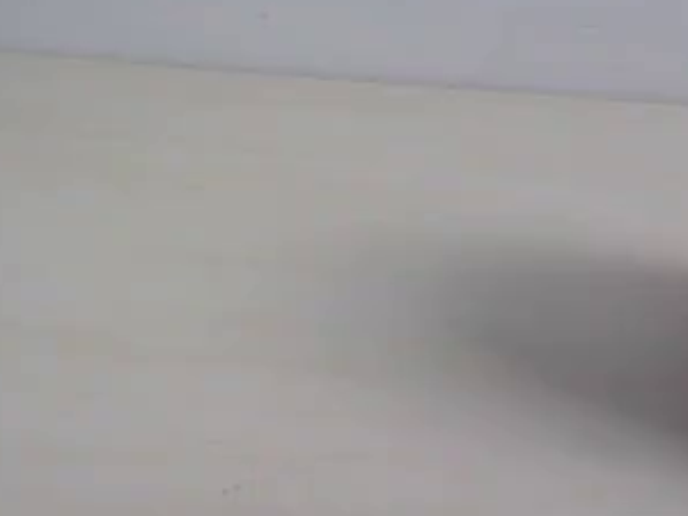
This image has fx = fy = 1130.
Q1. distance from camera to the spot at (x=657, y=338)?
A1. The spot at (x=657, y=338) sits 48.9 centimetres from the camera.

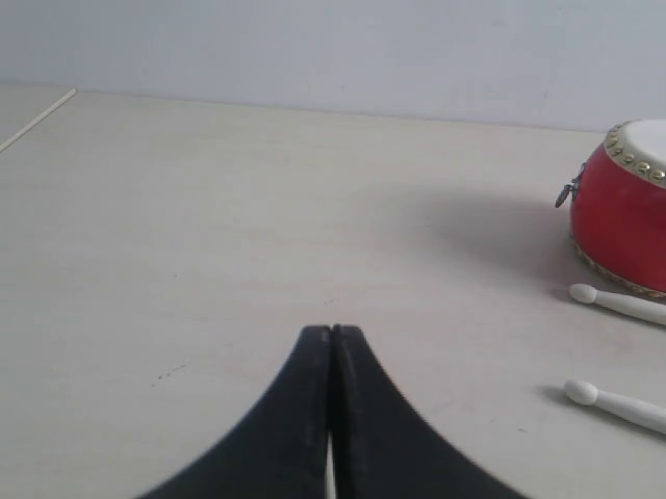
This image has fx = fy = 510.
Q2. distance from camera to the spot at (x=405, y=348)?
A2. The spot at (x=405, y=348) sits 35.4 centimetres from the camera.

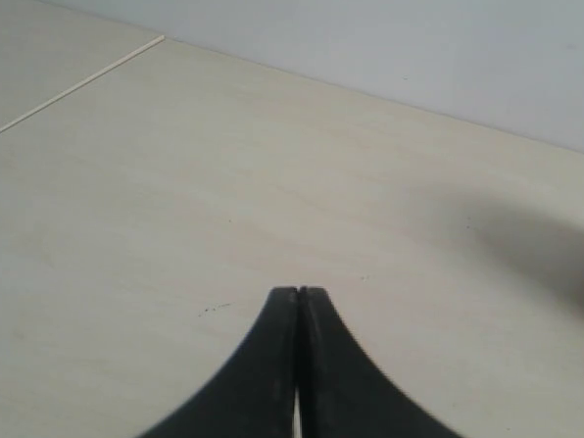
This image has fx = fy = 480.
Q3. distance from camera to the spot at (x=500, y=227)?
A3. The spot at (x=500, y=227) sits 47.4 centimetres from the camera.

